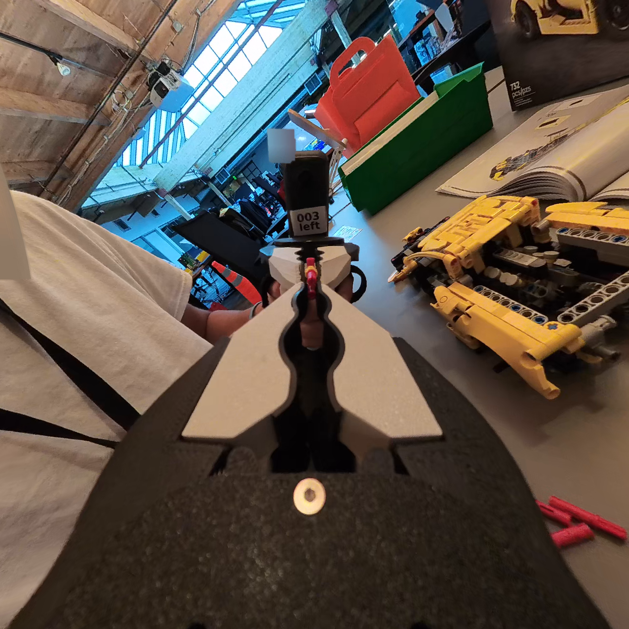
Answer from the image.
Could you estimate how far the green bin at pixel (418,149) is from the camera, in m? Roughly 0.505 m from the viewpoint.
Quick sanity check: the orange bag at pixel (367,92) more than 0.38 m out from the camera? yes
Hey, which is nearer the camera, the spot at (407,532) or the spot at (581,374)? Closer: the spot at (407,532)
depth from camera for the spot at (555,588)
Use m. Close to 0.042 m.
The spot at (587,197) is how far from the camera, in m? 0.224 m or so.
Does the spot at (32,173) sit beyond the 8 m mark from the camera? no
